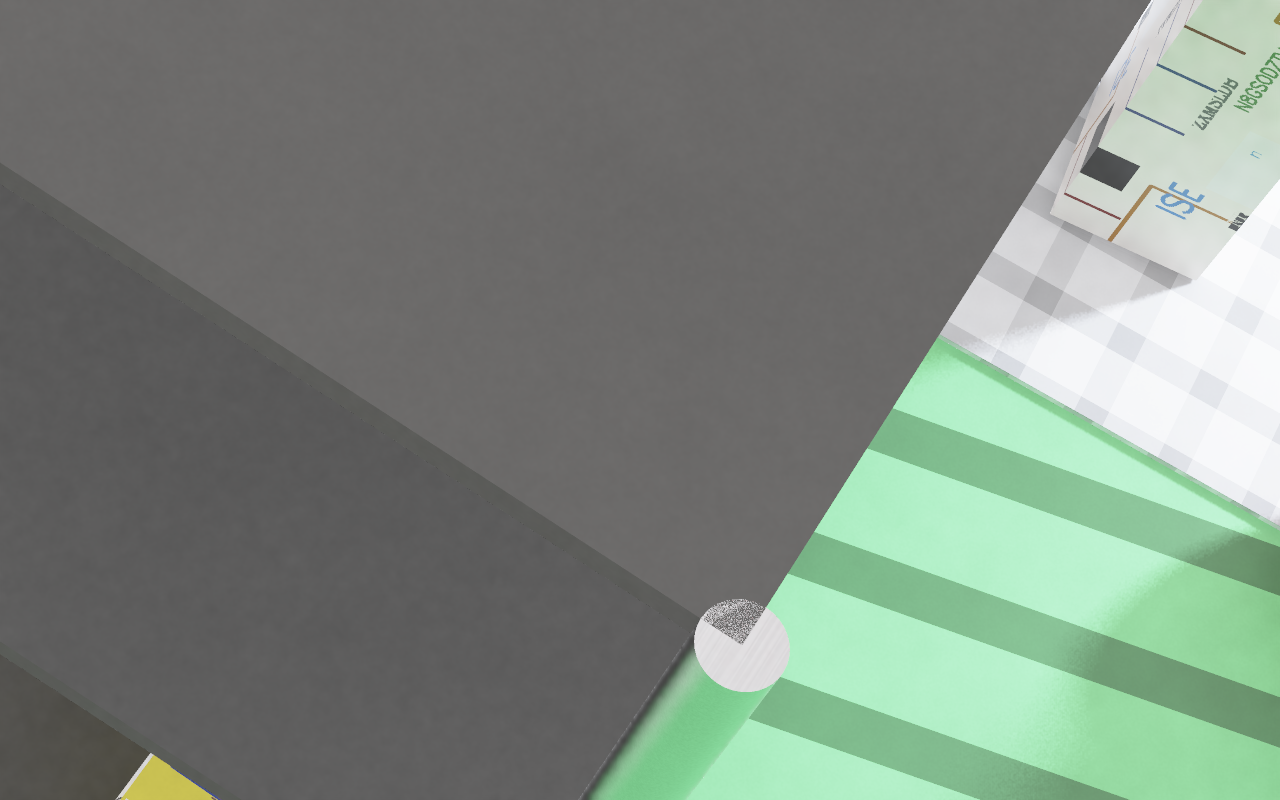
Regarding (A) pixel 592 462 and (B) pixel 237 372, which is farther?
(B) pixel 237 372

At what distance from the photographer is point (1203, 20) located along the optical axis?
95.5 cm

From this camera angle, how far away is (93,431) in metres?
0.636

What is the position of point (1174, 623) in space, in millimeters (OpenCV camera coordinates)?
(137, 57, 1020)

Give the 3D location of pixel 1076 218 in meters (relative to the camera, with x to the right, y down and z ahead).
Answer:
(0.116, -0.048, 1.052)

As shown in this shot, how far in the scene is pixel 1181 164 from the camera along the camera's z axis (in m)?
1.012

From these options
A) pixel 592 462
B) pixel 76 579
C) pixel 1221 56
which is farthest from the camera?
pixel 1221 56

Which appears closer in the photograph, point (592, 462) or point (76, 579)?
point (592, 462)

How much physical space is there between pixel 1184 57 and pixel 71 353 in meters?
0.407

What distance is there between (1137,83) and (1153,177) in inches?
1.32

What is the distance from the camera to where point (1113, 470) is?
1033 mm

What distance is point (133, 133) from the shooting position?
0.485m

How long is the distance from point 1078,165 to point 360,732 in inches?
18.07

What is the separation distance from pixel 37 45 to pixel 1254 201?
57.5 cm

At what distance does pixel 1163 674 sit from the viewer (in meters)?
1.013

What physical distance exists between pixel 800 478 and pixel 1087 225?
0.578 metres

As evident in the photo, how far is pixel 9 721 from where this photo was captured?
775 mm

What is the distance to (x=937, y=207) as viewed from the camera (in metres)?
0.506

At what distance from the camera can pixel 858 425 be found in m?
0.491

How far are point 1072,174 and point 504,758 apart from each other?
1.484ft

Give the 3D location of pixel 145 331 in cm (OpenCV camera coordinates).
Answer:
(-8.0, -1.1, 64.4)

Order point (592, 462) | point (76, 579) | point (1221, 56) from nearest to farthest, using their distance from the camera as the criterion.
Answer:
point (592, 462) < point (76, 579) < point (1221, 56)

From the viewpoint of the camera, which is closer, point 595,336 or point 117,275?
point 595,336
